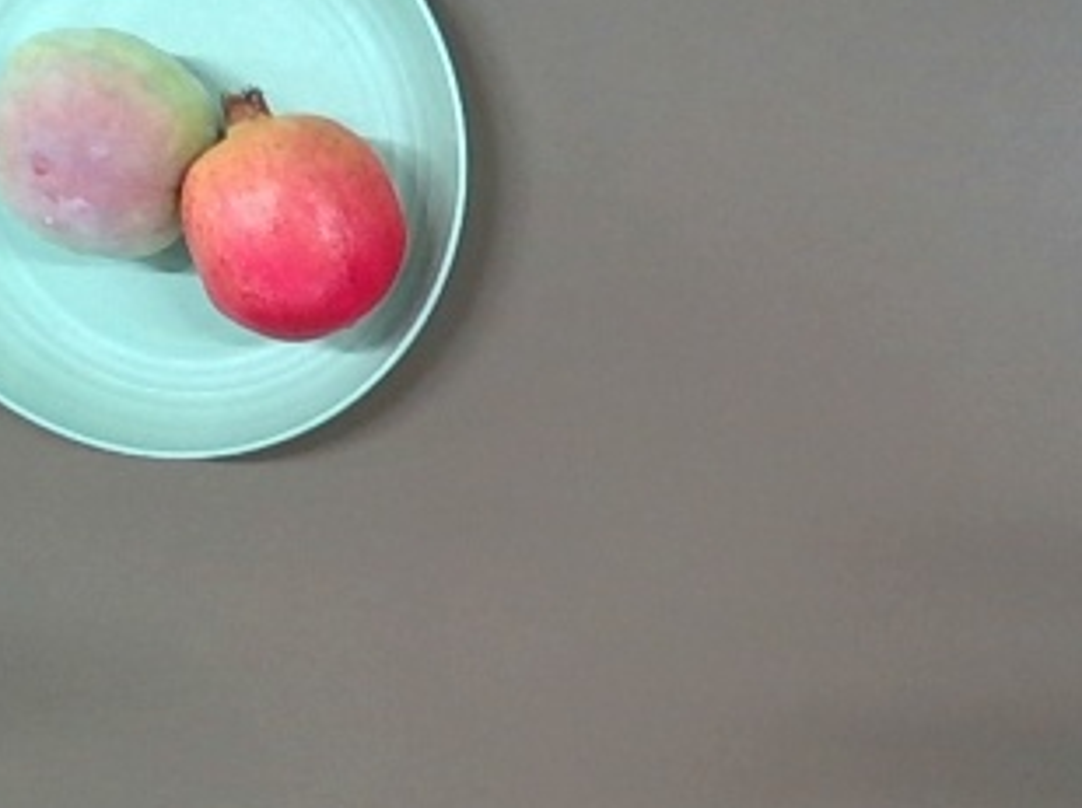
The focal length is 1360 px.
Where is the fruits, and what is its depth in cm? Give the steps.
Position in the image: (295, 229)
Opposite edges: (258, 116), (330, 332)
Apparent span = √((330 - 258)² + (332 - 116)²) = 228 px
Real span ≈ 7.6 cm
Depth = focal length · real span / apparent span = 1360 · 7.6 / 228 = 45.3 cm
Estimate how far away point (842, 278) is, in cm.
53.1
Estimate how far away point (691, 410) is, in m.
0.544
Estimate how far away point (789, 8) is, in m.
0.505
